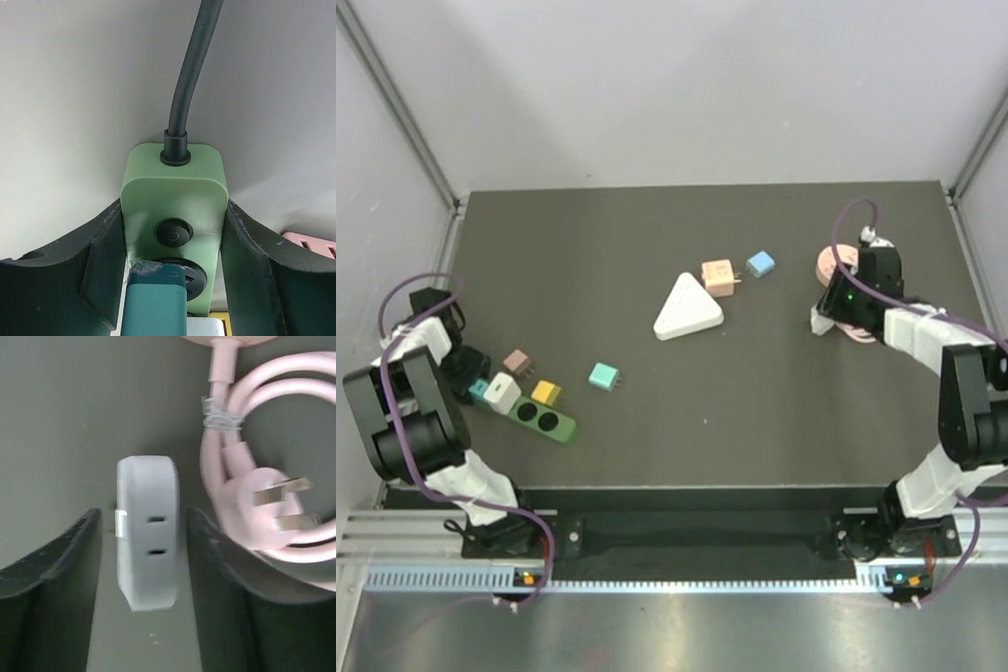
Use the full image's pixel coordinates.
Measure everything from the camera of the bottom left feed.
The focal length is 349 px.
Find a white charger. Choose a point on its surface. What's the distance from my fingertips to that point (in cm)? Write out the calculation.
Where the fingertips would meet: pixel (144, 515), depth ≈ 14.9 cm
White charger: pixel (146, 533), depth ≈ 14.4 cm
Ahead = object depth - fingertip depth = 14.4 - 14.9 = -0.5 cm
Right of the fingertips ≈ 0.1 cm
Down from the fingertips ≈ 0.7 cm
Straight-line distance = √(ahead² + right² + down²) = √((-0.5)² + 0.1² + 0.7²) = 0.9 cm
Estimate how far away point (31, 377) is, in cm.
21.0
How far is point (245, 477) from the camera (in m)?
0.16
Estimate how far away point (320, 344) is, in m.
0.16
